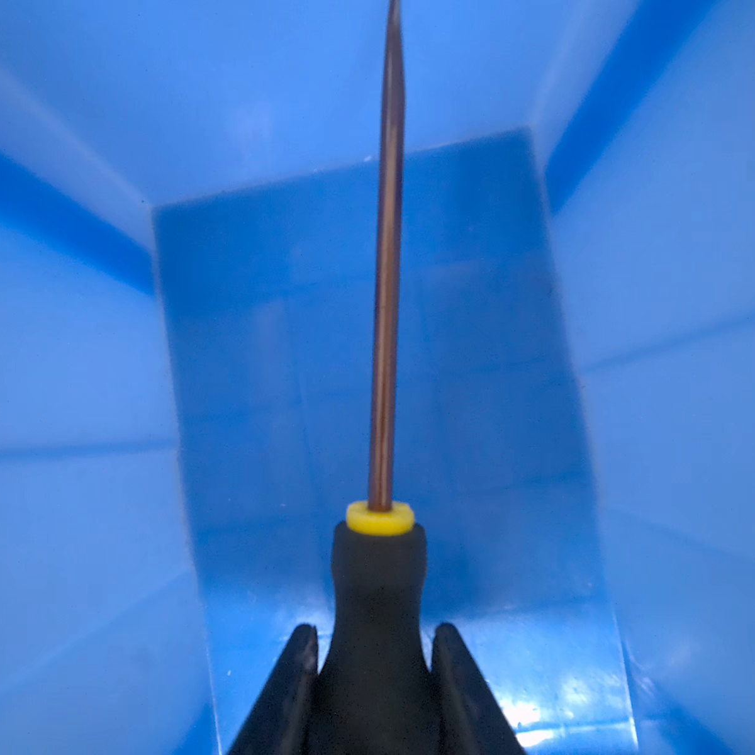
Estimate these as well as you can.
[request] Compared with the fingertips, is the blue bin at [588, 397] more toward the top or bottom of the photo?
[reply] top
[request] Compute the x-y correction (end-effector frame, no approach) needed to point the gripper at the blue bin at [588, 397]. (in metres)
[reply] right by 0.060 m, up by 0.032 m
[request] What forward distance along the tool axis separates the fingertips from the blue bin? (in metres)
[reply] 0.046 m
